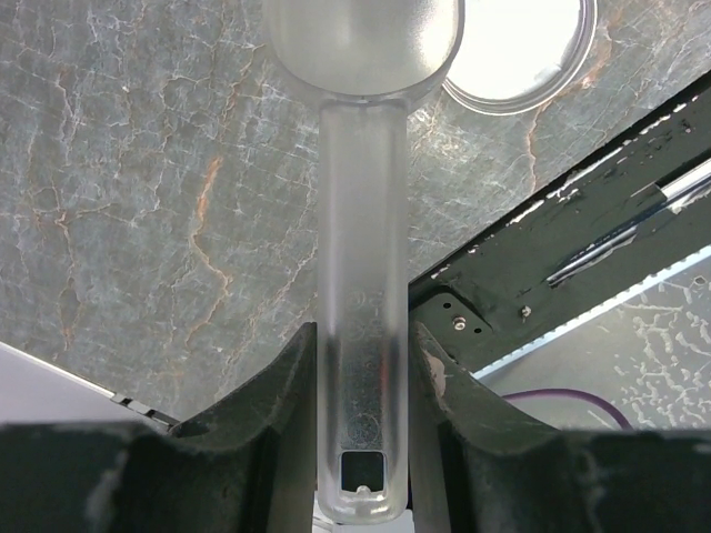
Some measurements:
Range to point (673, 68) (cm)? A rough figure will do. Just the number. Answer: 26
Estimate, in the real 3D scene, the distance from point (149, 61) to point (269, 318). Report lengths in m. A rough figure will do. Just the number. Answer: 0.21
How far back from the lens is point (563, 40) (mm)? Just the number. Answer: 256
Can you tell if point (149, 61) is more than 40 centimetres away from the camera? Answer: no
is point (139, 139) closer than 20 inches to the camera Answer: yes
